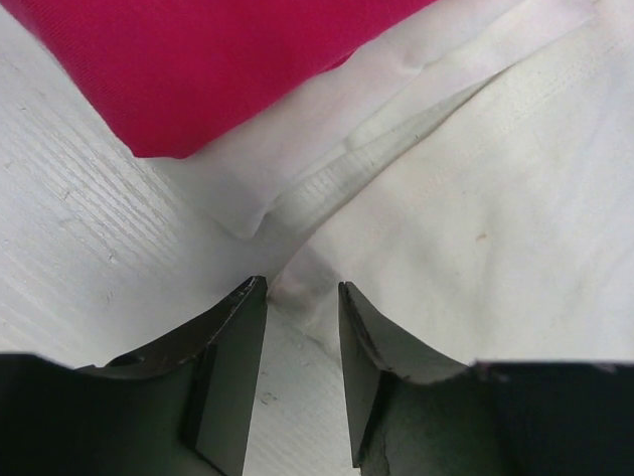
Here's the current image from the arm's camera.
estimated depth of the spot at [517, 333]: 0.185 m.
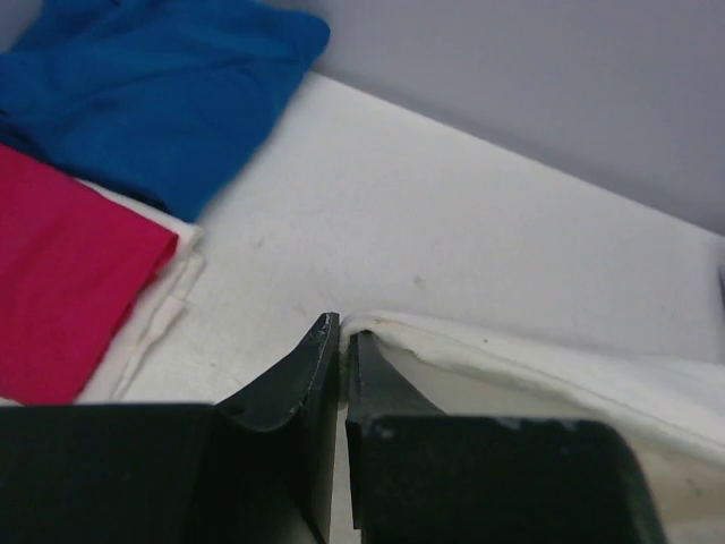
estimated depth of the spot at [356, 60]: 0.608 m.
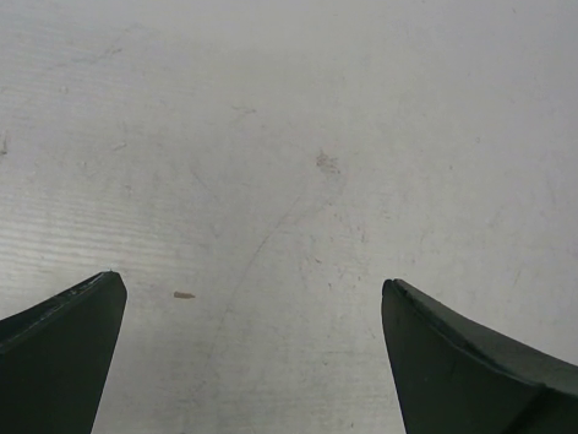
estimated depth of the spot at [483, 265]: 0.372 m.
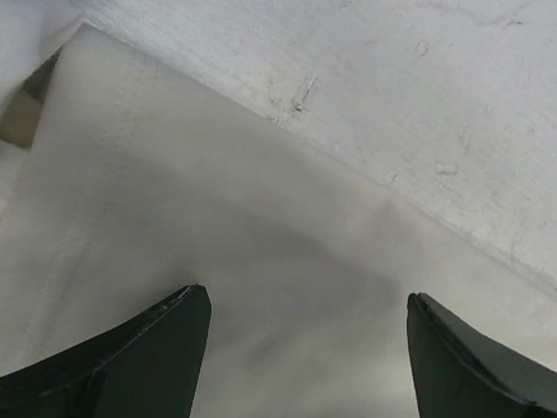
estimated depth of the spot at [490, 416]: 0.071 m.
